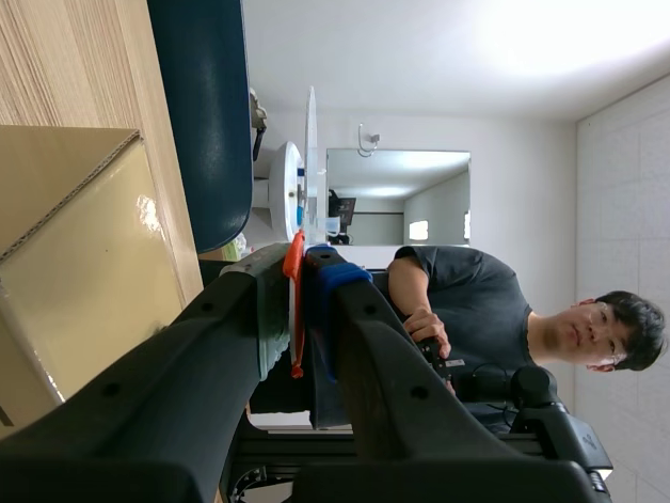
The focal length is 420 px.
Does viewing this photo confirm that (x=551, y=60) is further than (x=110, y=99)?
Yes

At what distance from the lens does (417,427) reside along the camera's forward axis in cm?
5.9

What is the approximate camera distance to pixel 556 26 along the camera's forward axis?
1.64 meters

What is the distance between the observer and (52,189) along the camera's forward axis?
5.12 inches

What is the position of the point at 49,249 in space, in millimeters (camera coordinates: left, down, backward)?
(80, -1, -117)

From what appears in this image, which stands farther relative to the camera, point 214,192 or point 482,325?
point 482,325

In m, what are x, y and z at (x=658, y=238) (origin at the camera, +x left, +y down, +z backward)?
(-1.635, -0.064, -2.054)

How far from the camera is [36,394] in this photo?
0.395ft

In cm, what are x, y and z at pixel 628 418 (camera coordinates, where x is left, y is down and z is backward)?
(-162.2, 92.0, -224.9)

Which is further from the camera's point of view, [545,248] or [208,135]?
[545,248]

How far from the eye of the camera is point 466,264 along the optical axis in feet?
3.59

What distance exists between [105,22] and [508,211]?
2697 millimetres

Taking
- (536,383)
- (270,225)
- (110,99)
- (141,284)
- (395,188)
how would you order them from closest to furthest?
(141,284) → (110,99) → (536,383) → (270,225) → (395,188)

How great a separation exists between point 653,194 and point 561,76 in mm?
768

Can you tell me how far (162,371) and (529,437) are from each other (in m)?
0.99

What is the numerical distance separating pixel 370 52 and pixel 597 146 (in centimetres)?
156.0

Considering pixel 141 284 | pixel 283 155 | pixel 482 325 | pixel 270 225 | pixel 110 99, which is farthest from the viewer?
pixel 270 225

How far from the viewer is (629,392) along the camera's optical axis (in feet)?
7.35

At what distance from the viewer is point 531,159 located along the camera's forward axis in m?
2.69

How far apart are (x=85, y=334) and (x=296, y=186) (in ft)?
8.24

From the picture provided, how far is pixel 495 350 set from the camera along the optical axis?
1.08 m

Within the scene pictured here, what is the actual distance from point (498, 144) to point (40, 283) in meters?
2.90

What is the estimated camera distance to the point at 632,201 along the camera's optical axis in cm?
222.4
